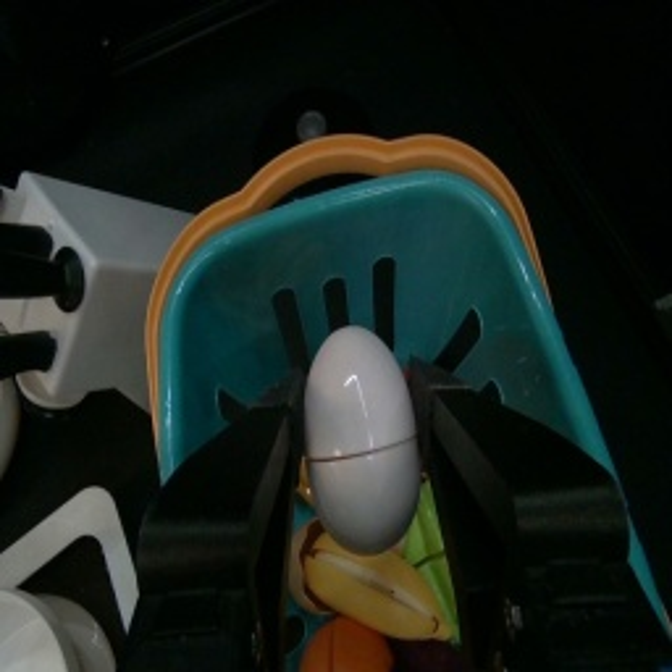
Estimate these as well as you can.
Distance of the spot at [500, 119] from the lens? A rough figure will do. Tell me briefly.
The spot at [500, 119] sits about 38 centimetres away.
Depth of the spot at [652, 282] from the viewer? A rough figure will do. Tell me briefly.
Maybe 31 centimetres.
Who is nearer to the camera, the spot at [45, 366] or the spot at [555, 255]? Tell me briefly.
Pretty sure it's the spot at [45, 366].
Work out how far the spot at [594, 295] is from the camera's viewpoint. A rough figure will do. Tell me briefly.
33 centimetres, roughly.
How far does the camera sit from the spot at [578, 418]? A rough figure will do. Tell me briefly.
Roughly 17 centimetres.
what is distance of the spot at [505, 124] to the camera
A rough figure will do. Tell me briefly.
It's about 38 centimetres away.
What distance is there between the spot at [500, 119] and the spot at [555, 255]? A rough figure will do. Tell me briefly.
Somewhere around 11 centimetres.
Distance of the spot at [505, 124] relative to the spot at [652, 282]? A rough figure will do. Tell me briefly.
It's about 16 centimetres.
